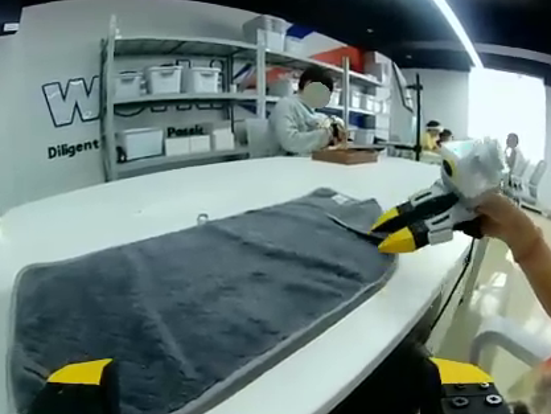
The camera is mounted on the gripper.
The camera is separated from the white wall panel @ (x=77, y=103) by 201.8 cm.
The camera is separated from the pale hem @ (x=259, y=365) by 20.0 cm.
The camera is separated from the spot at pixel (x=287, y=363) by 20.6 cm.
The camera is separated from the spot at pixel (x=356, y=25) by 371.6 cm.
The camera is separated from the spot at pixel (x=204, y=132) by 299.7 cm.
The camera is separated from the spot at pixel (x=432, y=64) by 453.3 cm.
